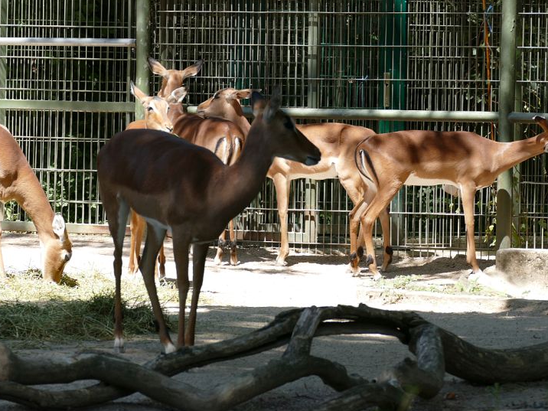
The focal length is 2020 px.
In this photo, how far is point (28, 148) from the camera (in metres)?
24.7

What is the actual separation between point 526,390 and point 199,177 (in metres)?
2.46

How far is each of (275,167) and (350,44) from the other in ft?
6.57

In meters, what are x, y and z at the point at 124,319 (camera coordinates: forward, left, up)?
(13.59, 1.01, -0.77)

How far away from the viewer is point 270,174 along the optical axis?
22514 mm

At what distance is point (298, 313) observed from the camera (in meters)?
9.96

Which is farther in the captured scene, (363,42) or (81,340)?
(363,42)

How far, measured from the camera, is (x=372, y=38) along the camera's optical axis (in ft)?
75.5

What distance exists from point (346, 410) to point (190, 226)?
10.7 feet

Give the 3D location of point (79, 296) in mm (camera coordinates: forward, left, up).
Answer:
(15646, 1503, -706)

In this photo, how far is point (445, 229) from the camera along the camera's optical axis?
22.8 meters

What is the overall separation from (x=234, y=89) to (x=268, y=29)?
2.64 feet

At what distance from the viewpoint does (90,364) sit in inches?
348

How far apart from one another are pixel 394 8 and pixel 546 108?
2.18 metres

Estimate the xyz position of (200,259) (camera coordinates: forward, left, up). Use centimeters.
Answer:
(1170, 43, -31)

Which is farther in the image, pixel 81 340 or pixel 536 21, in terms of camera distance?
pixel 536 21

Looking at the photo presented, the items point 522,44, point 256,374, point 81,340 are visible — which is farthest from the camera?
point 522,44

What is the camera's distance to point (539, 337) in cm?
1323

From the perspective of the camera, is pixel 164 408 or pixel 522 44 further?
pixel 522 44

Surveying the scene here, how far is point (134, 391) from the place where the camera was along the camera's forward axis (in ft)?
29.6

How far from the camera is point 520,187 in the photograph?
21.6m

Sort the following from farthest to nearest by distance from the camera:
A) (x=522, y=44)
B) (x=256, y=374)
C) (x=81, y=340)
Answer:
(x=522, y=44)
(x=81, y=340)
(x=256, y=374)

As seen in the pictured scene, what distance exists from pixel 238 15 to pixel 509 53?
368 cm
